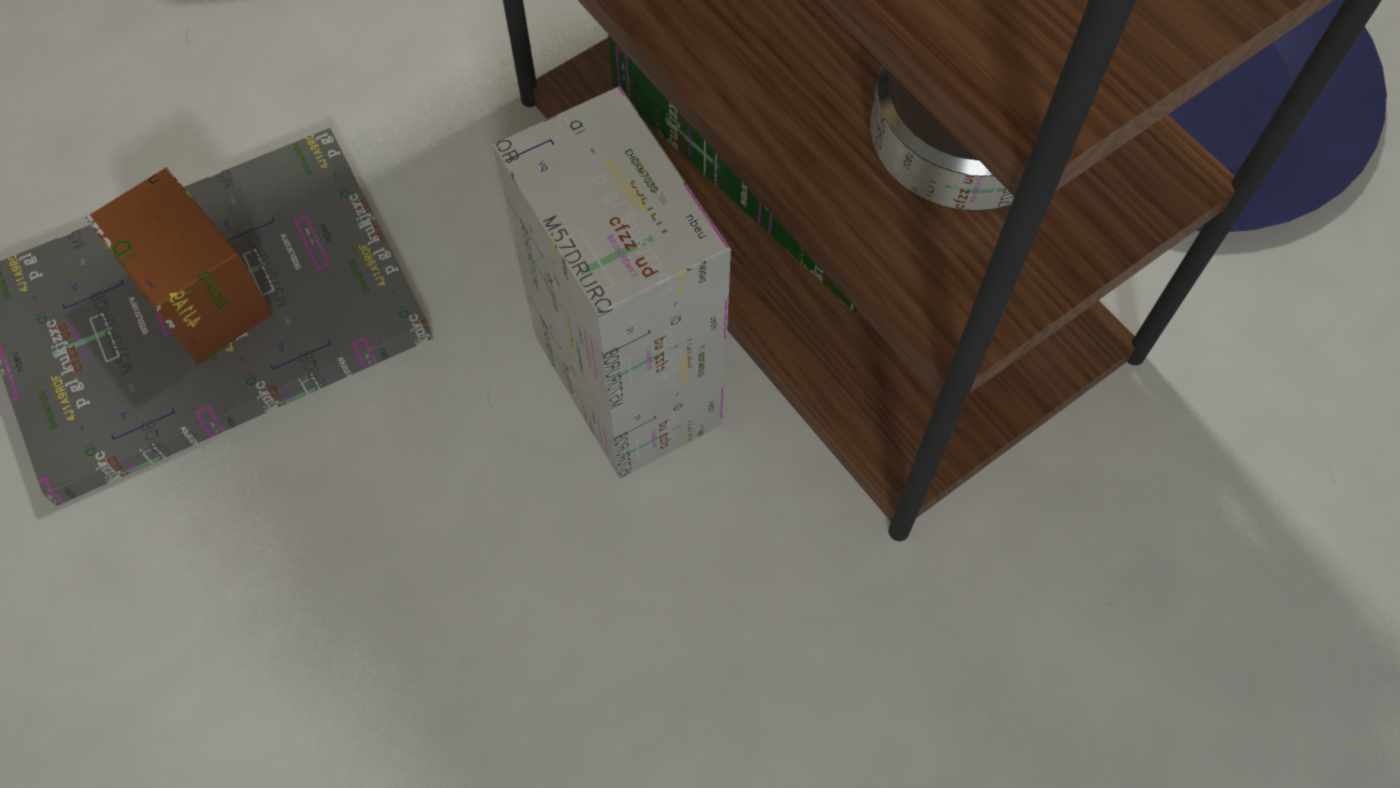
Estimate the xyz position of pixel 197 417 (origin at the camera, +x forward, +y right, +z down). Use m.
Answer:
(0.715, -0.261, 0.012)

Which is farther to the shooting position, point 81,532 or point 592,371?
point 81,532

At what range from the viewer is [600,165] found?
587 mm

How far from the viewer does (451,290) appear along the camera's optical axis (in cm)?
76.8

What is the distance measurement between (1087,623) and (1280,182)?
291 millimetres

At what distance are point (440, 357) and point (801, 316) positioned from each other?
0.198 metres

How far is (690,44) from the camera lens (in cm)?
63.3

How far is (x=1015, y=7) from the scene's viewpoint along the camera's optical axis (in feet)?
1.477

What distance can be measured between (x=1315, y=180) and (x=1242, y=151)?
4.4 cm

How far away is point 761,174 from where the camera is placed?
603 mm

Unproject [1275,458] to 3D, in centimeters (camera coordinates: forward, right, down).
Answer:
(72.7, 30.4, 3.4)

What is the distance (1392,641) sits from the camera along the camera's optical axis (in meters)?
0.685

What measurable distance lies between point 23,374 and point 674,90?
382 mm

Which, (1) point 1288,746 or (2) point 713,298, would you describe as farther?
(1) point 1288,746

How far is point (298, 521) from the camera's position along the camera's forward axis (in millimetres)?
709

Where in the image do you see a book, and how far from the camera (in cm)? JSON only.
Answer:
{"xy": [138, 378], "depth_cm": 72.5}

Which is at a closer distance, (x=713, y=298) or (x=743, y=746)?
(x=713, y=298)

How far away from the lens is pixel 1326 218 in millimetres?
790
